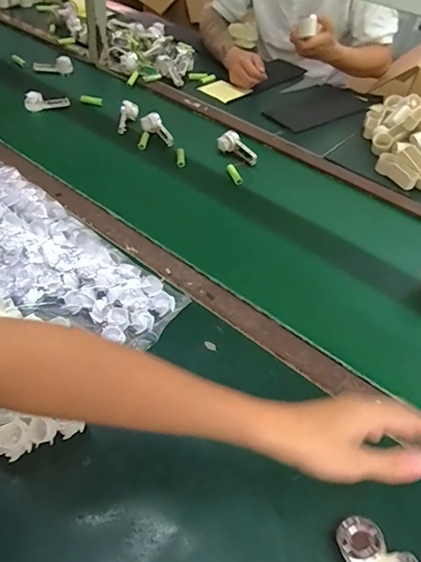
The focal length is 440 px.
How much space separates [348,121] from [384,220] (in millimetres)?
374

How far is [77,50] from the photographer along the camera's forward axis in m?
1.22

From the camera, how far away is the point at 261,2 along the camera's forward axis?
50.37 inches

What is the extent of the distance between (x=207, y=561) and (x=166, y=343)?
0.24 m

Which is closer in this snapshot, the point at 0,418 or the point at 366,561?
the point at 366,561

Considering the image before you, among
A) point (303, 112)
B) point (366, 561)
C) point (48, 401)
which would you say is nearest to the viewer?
point (48, 401)

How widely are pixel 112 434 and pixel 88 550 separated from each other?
107mm

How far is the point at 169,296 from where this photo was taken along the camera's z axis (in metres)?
0.59

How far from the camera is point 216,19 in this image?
4.258ft

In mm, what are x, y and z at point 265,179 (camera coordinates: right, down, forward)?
(109, -202, 871)

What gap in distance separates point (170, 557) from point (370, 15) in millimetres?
1309

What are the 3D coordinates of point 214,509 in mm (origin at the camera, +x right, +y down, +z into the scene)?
(4, 226, 447)

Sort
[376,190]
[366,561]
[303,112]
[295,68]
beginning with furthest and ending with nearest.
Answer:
[295,68] > [303,112] > [376,190] > [366,561]

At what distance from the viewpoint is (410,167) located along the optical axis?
878 millimetres

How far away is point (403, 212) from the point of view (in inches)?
33.61

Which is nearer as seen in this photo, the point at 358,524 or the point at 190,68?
the point at 358,524

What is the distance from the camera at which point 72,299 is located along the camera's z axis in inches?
22.76

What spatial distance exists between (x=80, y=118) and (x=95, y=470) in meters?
0.82

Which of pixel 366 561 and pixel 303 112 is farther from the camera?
pixel 303 112

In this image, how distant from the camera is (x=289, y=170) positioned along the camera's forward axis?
0.89 m

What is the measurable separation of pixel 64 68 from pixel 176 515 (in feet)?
3.58

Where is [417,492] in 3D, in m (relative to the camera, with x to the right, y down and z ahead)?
(0.217, 0.220, 0.474)

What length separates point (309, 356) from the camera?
58.1cm
